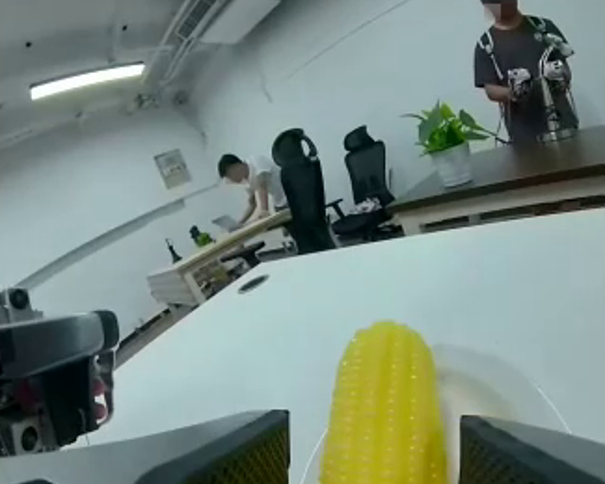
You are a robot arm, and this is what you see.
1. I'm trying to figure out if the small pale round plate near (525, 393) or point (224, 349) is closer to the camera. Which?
The small pale round plate near (525, 393).
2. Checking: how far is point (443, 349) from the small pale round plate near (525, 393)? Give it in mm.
67 mm.
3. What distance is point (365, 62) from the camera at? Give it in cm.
267.4 cm.
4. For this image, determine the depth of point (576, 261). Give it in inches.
7.3 in.
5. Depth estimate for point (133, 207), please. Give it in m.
4.342 m.
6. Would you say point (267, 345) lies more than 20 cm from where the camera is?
Yep.
